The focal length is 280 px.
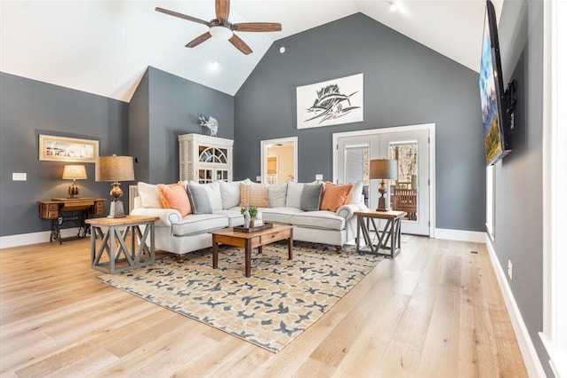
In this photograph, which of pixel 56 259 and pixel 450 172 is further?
pixel 450 172

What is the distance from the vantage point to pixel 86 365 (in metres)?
1.57

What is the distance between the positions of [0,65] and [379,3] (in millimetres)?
6020

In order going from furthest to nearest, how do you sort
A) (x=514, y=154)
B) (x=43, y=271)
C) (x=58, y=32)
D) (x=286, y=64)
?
(x=286, y=64) → (x=58, y=32) → (x=43, y=271) → (x=514, y=154)

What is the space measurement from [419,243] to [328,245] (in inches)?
59.6

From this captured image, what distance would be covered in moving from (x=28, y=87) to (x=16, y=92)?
202 millimetres

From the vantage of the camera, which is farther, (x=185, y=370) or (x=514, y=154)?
(x=514, y=154)

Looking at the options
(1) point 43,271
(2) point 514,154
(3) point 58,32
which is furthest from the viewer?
(3) point 58,32

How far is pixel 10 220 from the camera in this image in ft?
14.8

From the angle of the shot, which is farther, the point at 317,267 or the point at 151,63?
the point at 151,63

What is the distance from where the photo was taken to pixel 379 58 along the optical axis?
548 centimetres

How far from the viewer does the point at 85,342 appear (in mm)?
1791

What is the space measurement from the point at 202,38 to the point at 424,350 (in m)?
4.67

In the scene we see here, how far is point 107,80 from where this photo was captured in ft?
17.4

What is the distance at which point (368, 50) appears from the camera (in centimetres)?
560

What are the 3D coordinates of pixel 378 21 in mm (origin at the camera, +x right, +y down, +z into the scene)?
(1837, -3252, 5430)

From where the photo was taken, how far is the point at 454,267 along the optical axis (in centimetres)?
330

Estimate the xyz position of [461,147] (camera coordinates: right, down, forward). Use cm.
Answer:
(302, -70, 474)

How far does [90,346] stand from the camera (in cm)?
175

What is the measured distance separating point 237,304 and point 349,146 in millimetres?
4343

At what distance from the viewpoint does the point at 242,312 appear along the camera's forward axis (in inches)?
86.0

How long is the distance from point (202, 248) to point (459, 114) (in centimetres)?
468

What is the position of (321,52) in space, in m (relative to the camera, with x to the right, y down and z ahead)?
(0.84, -3.03, 6.22)
